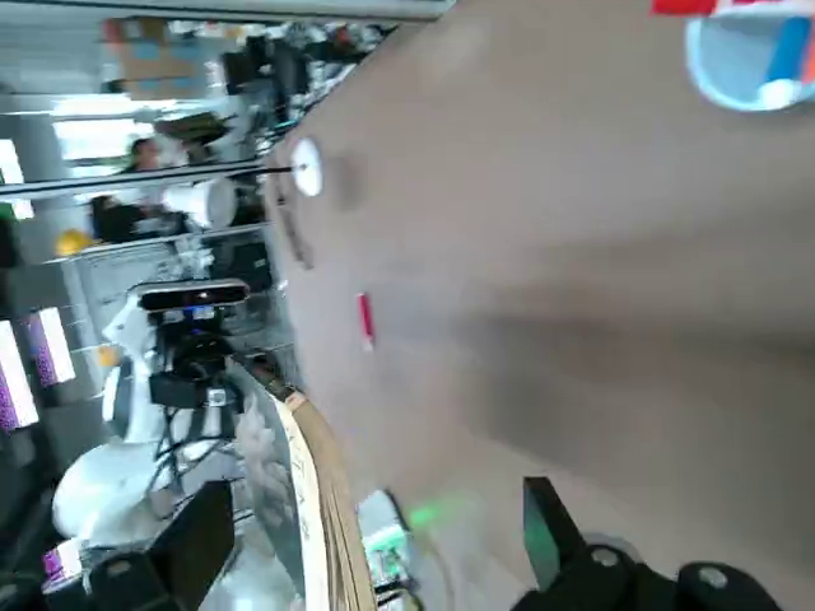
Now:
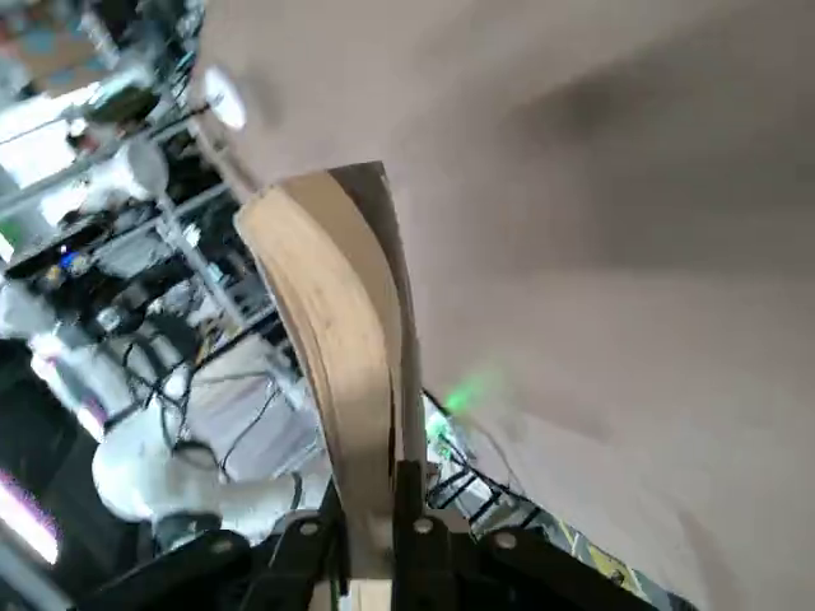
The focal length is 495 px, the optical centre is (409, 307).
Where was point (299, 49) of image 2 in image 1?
[401, 160]
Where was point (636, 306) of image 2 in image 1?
[647, 499]
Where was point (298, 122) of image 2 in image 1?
[371, 214]
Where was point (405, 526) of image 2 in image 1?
on the gripper
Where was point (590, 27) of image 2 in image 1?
[682, 256]
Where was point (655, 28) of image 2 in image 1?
[739, 281]
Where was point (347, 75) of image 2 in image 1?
[437, 198]
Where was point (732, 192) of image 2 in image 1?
[773, 437]
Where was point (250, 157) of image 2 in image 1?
[306, 221]
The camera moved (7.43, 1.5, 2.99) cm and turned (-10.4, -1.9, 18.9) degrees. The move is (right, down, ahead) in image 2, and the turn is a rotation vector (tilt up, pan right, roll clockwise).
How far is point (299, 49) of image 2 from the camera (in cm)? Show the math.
In image 1: (401, 160)
Lens distortion: small
Corrected for the turn = (401, 160) rotated by (10.4, 1.9, -18.9) degrees = (351, 66)
Shift in x = 351 − 299 = 52 px
Pixels from centre = 351 − 409 = -58 px
Depth = (focal length × move right − pixels from centre × move ahead) ÷ shift = (495 × 7.43 − (-58) × 2.99) ÷ 52 = (3677.85 − (-173.42)) ÷ 52 = 3851.27 ÷ 52 = 74.1 cm
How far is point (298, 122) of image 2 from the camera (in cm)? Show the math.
In image 1: (371, 214)
Lens distortion: small
Corrected for the turn = (371, 214) rotated by (10.4, 1.9, -18.9) degrees = (341, 135)
Shift in x = 341 − 298 = 43 px
Pixels from centre = 341 − 409 = -68 px
Depth = (focal length × move right − pixels from centre × move ahead) ÷ shift = (495 × 7.43 − (-68) × 2.99) ÷ 43 = (3677.85 − (-203.32)) ÷ 43 = 3881.17 ÷ 43 = 90.3 cm
